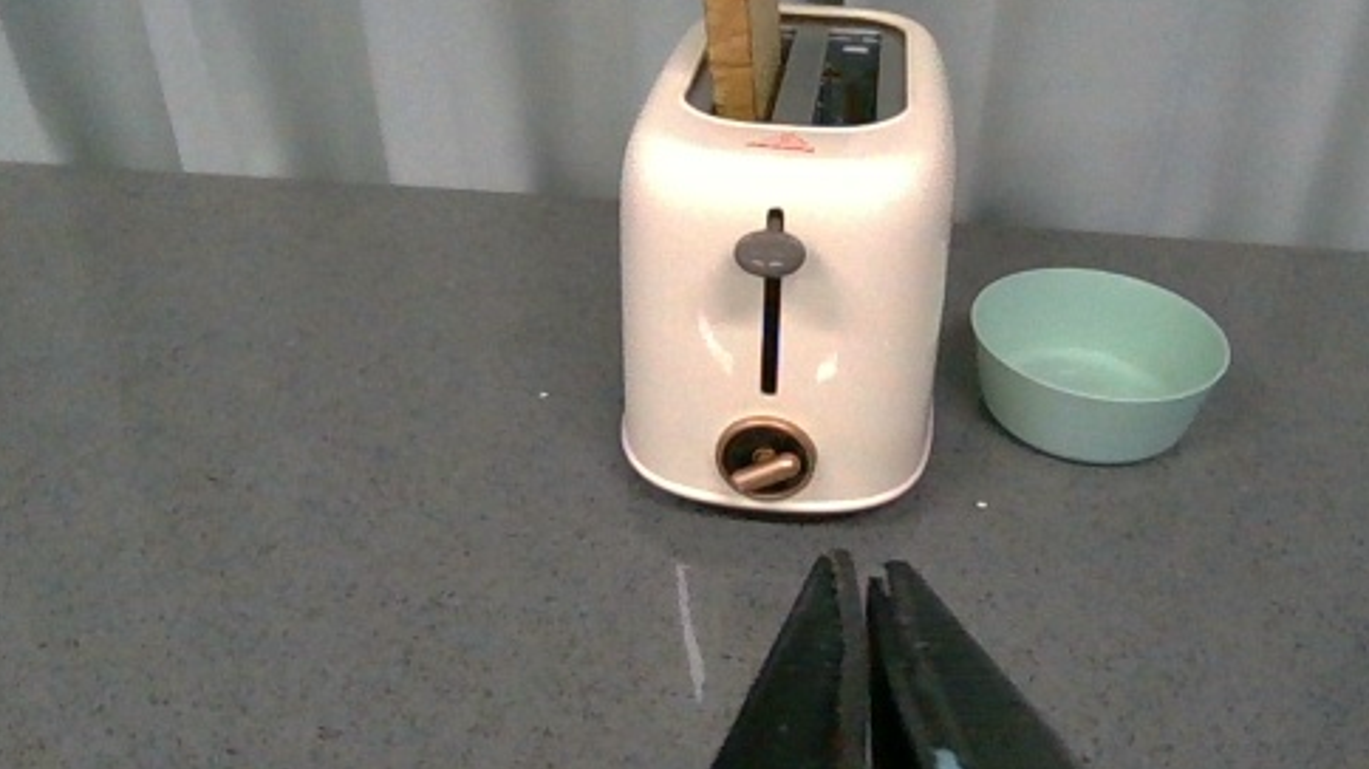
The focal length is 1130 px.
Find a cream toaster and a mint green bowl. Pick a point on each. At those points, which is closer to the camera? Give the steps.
Cream toaster: pixel (787, 236), depth ≈ 38.6 cm
Mint green bowl: pixel (1101, 363), depth ≈ 58.8 cm
Depths: 38.6 < 58.8
Answer: cream toaster
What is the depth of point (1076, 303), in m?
0.59
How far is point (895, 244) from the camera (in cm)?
40.1
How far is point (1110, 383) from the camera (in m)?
0.57
